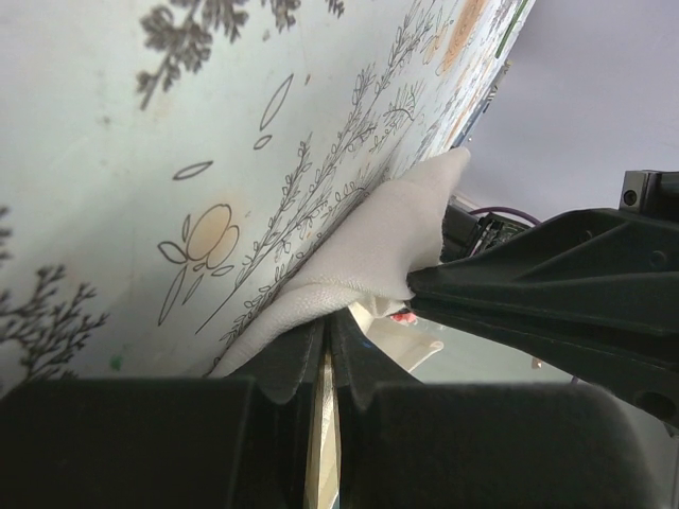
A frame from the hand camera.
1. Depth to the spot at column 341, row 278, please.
The camera is 11.8 cm from the spot at column 341, row 278.
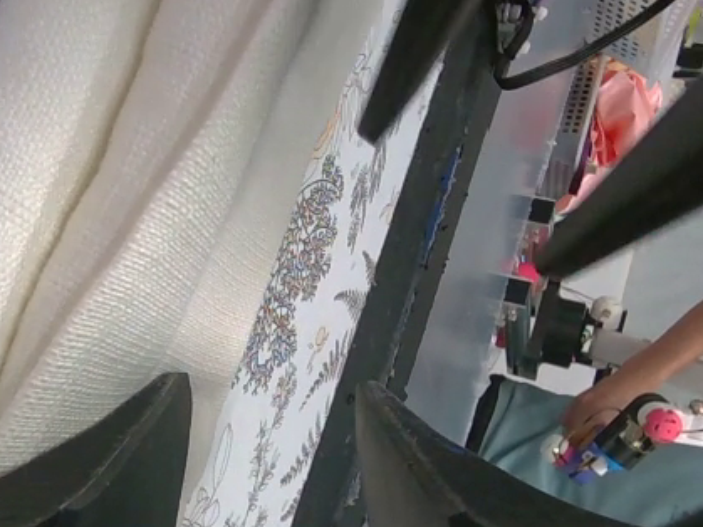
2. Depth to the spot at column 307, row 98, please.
The camera is 17.5 cm from the spot at column 307, row 98.
